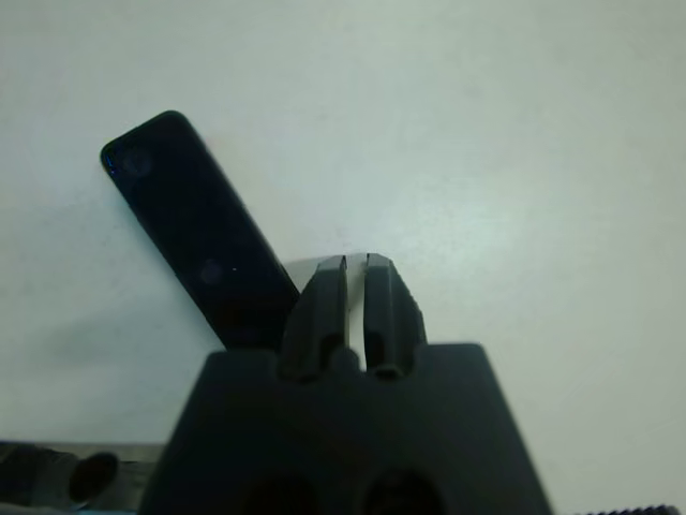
* **point (254, 256) depth (from camera) (centimetres):** 11.1
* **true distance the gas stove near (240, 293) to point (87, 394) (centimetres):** Not in frame
* **the bar near (198, 241) z-depth (centimetres):** 10.8
* **sensor-to-point (324, 239) distance (centimetres):** 12.0
